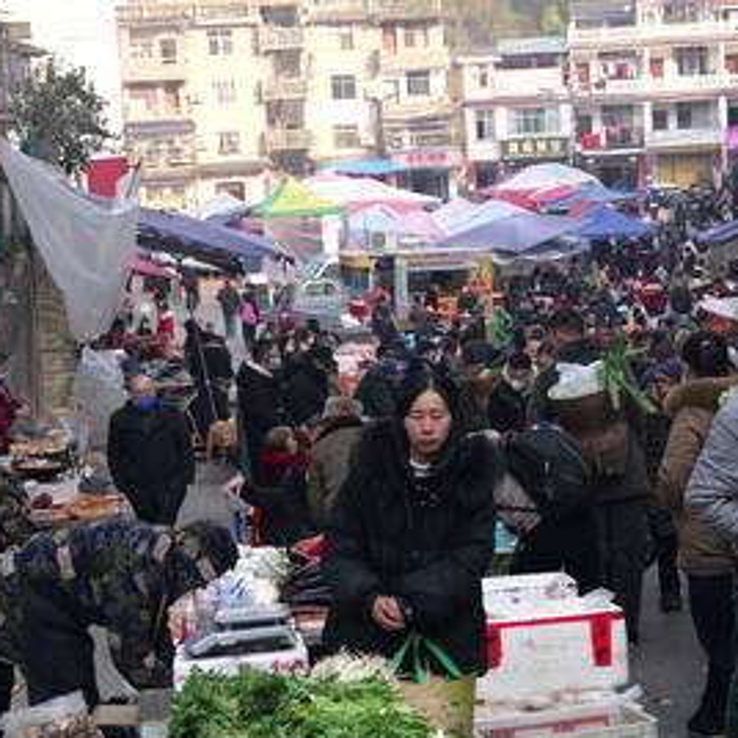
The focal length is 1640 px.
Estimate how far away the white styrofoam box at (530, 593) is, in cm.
626.6
